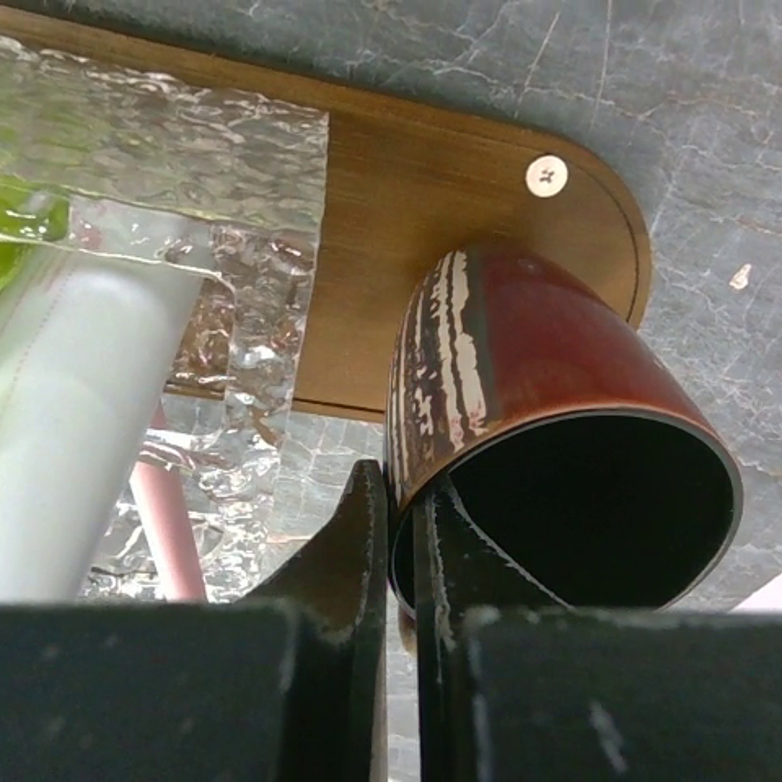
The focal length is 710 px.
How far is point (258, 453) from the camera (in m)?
0.133
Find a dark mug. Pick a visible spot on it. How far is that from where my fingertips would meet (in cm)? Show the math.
Where the fingertips would meet: at (404, 472), depth ~ 15.0 cm
Dark mug: at (543, 411), depth ~ 11.0 cm
Forward = object depth - fingertip depth = 11.0 - 15.0 = -4.0 cm
Right of the fingertips ~ 2.2 cm
Down from the fingertips ~ -1.4 cm
Total distance = sqrt(forward**2 + right**2 + down**2) = sqrt((-4.0)**2 + 2.2**2 + (-1.4)**2) = 4.8 cm
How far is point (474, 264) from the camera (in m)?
0.162
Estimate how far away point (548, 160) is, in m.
0.188
